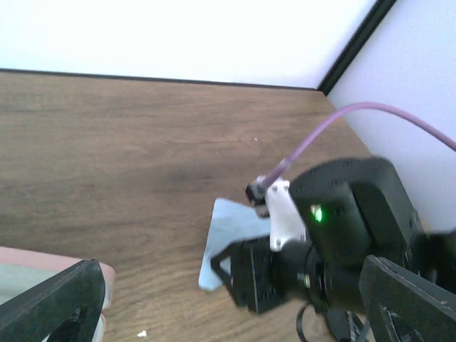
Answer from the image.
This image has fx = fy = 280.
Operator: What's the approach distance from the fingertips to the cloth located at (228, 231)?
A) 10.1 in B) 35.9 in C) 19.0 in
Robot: A
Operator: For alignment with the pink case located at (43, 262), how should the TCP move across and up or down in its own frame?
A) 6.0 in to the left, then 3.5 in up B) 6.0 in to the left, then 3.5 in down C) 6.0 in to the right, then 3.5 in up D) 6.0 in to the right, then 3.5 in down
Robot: B
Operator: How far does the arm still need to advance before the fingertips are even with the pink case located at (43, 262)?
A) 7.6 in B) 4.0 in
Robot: B
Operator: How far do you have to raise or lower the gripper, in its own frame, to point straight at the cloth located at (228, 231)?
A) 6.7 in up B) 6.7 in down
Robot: B
